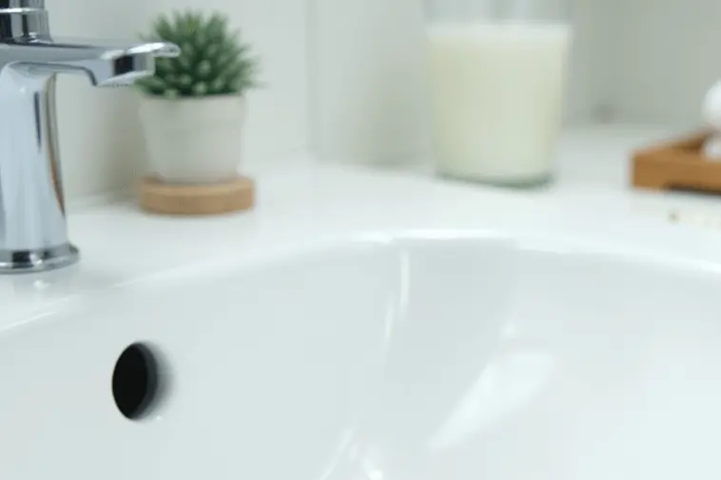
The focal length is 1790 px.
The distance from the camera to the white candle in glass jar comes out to 97 cm.
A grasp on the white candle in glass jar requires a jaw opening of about 9 cm.
